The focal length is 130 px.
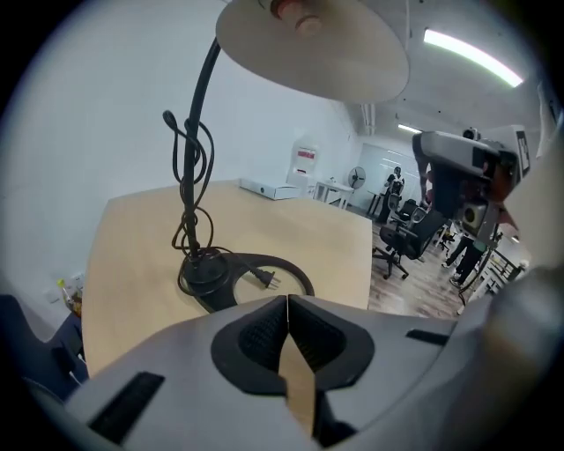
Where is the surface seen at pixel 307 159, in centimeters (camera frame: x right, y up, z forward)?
(28.4, 78.5, 144.6)

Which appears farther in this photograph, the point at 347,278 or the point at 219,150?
the point at 219,150

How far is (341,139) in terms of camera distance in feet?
8.654

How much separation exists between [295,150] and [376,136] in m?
4.270

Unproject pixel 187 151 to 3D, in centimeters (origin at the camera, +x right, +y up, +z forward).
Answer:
(-10.3, 8.0, 11.2)

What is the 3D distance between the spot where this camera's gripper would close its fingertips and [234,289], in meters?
0.132

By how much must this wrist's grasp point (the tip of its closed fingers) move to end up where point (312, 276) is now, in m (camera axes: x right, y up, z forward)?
(0.049, -0.046, 0.143)

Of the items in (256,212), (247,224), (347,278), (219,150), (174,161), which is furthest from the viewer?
(219,150)

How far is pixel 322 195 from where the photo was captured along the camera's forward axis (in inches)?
116.09

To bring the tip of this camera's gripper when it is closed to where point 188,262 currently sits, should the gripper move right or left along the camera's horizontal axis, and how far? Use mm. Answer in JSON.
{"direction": "left", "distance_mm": 170}

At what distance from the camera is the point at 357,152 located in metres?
4.058

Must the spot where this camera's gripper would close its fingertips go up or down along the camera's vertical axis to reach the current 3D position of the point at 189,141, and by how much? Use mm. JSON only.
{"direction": "up", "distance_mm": 142}

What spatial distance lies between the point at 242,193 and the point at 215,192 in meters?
0.144

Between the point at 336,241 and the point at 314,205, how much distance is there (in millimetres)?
354

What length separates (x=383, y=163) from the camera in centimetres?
361.7

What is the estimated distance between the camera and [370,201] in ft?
13.693

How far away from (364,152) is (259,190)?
500.1 centimetres

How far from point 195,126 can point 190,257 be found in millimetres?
174

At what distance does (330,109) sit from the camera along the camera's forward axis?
1.738 m

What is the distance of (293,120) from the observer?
4.095ft

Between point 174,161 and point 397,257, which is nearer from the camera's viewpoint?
point 174,161

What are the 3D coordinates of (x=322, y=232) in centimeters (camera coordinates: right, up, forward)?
(12.9, -1.9, 43.6)

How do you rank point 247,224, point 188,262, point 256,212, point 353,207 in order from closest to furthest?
point 188,262 → point 247,224 → point 256,212 → point 353,207

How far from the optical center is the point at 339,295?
21.7cm

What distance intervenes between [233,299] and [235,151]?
105.5 cm

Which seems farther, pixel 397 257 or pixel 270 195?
pixel 397 257

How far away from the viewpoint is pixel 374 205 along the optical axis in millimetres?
3872
